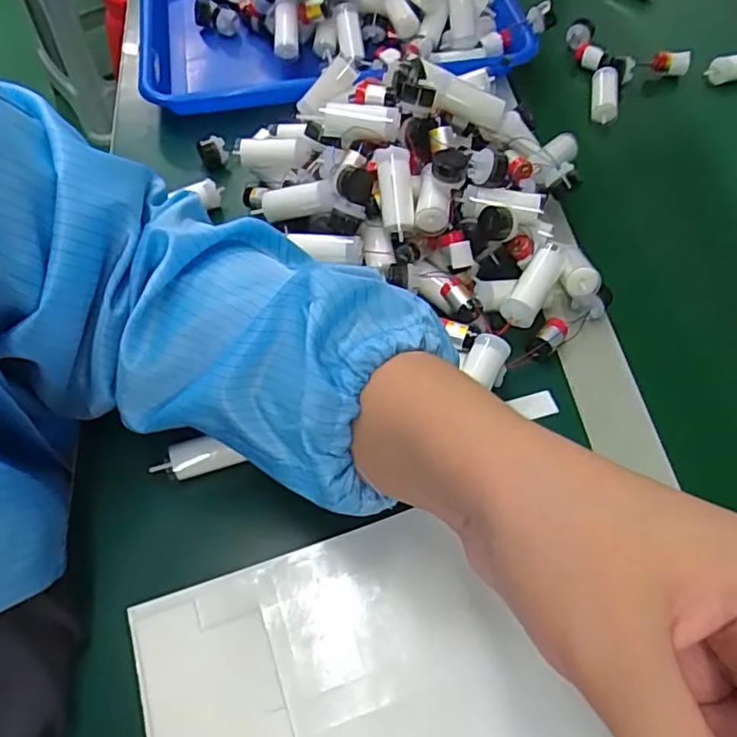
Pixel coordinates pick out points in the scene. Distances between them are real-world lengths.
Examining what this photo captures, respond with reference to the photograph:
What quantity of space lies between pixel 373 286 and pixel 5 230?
0.139m

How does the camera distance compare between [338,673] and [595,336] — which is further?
[595,336]

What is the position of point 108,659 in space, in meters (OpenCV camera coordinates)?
(-0.140, 0.157, 0.327)

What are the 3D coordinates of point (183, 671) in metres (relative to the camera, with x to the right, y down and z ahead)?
(-0.087, 0.143, 0.286)

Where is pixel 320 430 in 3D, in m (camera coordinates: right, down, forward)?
(-0.018, 0.023, 0.227)

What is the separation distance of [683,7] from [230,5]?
26.71 inches

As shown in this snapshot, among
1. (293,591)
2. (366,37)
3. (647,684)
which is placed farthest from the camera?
(366,37)

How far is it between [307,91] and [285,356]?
299 millimetres

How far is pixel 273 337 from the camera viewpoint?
0.245 meters

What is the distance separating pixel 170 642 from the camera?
0.959 feet

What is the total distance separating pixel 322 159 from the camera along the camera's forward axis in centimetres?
41.0

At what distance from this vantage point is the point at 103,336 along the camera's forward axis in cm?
27.9

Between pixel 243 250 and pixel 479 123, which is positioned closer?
pixel 243 250

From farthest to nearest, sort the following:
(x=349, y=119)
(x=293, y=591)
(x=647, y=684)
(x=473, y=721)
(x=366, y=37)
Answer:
1. (x=366, y=37)
2. (x=349, y=119)
3. (x=293, y=591)
4. (x=473, y=721)
5. (x=647, y=684)

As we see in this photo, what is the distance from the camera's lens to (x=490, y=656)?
28.5 centimetres

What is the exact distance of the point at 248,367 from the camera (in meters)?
0.251

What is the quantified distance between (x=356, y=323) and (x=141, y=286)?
4.40 inches

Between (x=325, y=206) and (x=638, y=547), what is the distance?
295 mm

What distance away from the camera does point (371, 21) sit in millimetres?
532

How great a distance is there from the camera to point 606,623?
0.154 m

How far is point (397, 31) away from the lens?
0.529 meters

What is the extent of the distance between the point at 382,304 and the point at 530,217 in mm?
195

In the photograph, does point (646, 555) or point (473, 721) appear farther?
point (473, 721)
